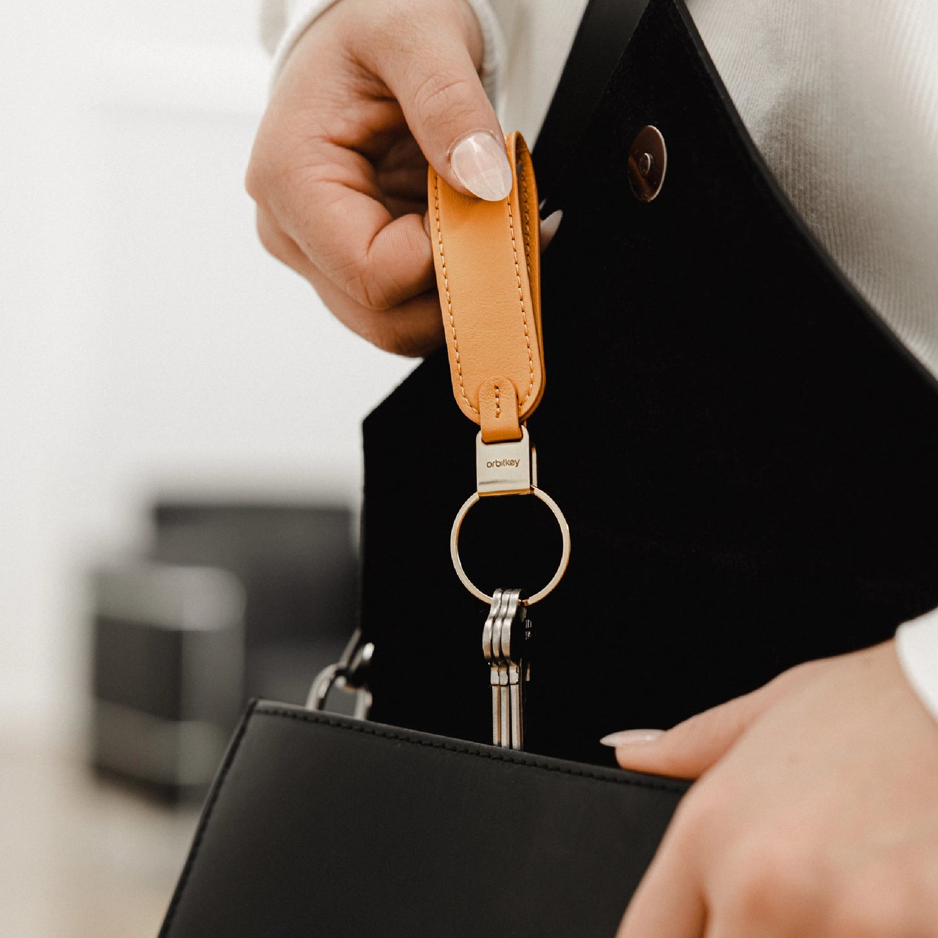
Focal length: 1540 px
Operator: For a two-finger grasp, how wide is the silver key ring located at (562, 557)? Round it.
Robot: 1 inch.
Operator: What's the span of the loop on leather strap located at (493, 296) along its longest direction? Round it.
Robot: 3 inches.
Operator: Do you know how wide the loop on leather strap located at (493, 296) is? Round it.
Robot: 1 inch.
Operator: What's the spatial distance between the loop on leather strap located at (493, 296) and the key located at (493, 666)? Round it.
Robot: 4 inches.
